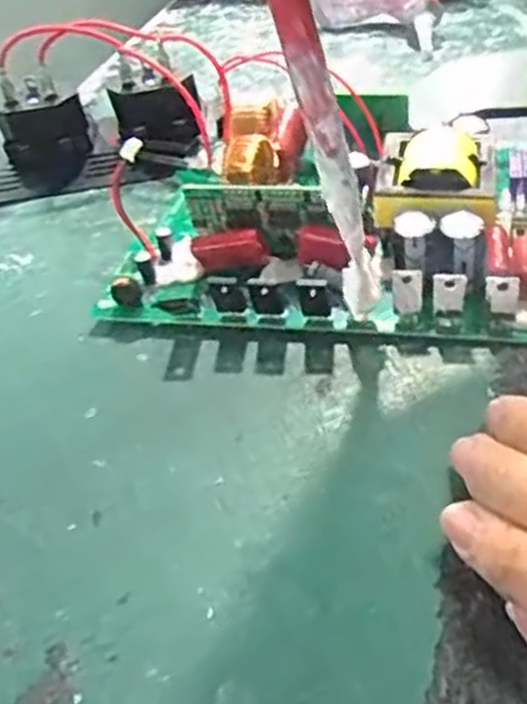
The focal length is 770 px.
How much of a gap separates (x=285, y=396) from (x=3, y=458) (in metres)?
0.09

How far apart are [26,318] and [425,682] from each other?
196 mm

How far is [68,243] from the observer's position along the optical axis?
0.34 m

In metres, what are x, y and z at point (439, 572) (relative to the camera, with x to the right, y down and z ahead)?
(0.045, 0.055, 0.203)

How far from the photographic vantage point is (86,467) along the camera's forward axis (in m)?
0.25

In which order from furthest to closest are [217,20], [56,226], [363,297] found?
1. [217,20]
2. [56,226]
3. [363,297]

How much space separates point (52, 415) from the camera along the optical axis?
10.54 inches

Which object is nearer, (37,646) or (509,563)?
(509,563)

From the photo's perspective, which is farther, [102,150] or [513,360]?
[102,150]

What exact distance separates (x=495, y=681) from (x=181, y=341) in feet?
0.49

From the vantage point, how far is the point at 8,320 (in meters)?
0.31

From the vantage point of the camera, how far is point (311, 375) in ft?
0.85

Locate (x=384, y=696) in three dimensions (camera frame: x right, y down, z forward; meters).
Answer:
(0.028, 0.076, 0.186)

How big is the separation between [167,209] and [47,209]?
0.203ft

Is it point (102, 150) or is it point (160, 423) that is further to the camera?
point (102, 150)

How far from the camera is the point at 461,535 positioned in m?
0.20

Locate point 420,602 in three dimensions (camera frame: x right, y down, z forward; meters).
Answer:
(0.039, 0.061, 0.199)

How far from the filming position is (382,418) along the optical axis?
0.24m

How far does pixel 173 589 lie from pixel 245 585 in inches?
0.74

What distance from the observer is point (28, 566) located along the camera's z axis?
0.23 m

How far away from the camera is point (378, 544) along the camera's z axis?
0.696 feet

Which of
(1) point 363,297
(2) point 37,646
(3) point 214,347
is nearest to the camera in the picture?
(2) point 37,646

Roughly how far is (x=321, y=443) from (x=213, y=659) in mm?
67
